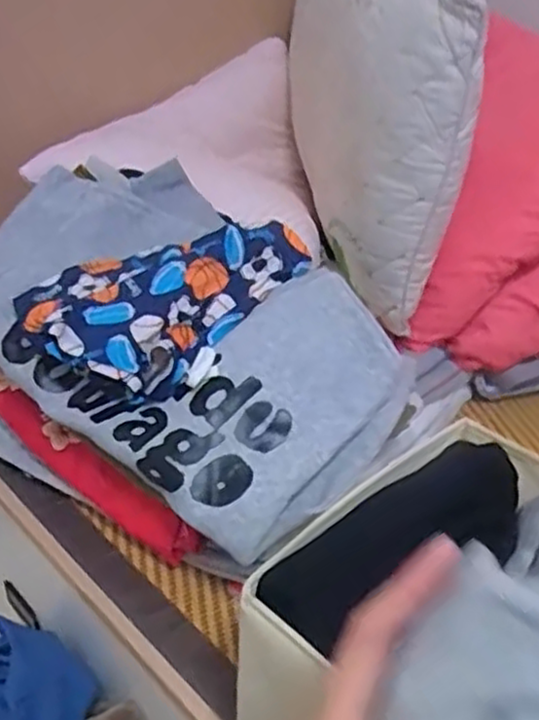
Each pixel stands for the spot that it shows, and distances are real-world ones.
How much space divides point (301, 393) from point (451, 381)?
322mm

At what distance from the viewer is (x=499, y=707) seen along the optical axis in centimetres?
23.1

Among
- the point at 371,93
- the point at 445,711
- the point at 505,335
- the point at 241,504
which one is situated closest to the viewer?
the point at 445,711

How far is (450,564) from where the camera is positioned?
0.868 ft

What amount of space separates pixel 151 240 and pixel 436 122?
0.294 metres

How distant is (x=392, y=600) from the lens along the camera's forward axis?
10.63 inches

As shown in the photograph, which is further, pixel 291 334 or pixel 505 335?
pixel 505 335

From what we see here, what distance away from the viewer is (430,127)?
0.686 m

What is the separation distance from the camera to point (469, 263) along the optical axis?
806 millimetres

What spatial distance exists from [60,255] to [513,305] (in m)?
0.496

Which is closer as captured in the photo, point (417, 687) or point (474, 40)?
point (417, 687)

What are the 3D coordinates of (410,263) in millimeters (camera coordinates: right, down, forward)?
(141, -97, 745)

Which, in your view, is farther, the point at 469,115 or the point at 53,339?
the point at 469,115

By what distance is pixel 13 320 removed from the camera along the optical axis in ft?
2.213

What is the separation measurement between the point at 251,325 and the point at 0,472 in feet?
1.063

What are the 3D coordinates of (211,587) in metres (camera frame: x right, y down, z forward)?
(-0.053, 0.206, 0.661)

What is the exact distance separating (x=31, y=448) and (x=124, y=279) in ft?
0.707

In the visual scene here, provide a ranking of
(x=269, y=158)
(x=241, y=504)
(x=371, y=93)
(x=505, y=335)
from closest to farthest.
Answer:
1. (x=241, y=504)
2. (x=371, y=93)
3. (x=505, y=335)
4. (x=269, y=158)

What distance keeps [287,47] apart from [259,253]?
0.623 metres

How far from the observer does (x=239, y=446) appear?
585mm

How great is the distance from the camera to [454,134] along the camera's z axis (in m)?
0.684

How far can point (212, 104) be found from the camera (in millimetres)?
1164

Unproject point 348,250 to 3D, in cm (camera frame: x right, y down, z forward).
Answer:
(8.7, -12.0, 81.1)
